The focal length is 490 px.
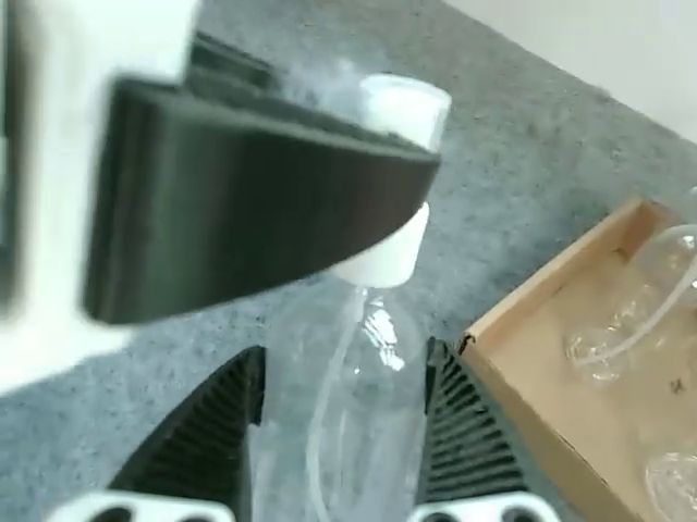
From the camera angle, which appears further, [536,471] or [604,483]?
[604,483]

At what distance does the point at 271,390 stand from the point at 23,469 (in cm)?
15.9

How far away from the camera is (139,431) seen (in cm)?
22.4

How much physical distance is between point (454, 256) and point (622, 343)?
103mm

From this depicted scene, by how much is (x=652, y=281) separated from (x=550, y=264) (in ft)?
0.30

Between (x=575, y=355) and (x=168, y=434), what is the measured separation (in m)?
0.23

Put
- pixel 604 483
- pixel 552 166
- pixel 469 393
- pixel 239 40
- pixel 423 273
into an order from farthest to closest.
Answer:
pixel 239 40
pixel 552 166
pixel 423 273
pixel 604 483
pixel 469 393

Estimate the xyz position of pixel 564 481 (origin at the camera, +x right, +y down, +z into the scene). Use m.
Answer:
(0.088, 0.095, 0.214)

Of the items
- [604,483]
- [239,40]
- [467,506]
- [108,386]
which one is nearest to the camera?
[467,506]

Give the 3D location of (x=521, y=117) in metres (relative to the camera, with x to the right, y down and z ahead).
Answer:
(0.127, -0.114, 0.391)

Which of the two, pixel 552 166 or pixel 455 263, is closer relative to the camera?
pixel 455 263

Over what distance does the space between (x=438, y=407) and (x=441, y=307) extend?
0.17m

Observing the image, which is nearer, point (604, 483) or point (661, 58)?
point (604, 483)

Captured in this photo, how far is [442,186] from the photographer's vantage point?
33.7 centimetres

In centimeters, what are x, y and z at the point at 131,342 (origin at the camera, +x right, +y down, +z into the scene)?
(-11.6, 4.1, 25.0)

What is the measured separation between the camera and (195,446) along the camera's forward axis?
89mm

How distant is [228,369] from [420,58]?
0.39 metres

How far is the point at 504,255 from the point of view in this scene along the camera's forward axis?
304 mm

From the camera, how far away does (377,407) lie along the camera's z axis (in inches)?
4.98

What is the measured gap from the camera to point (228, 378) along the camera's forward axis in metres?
0.11

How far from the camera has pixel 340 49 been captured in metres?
0.43

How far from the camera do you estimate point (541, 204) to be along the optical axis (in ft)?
1.09

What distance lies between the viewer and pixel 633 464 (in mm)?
230
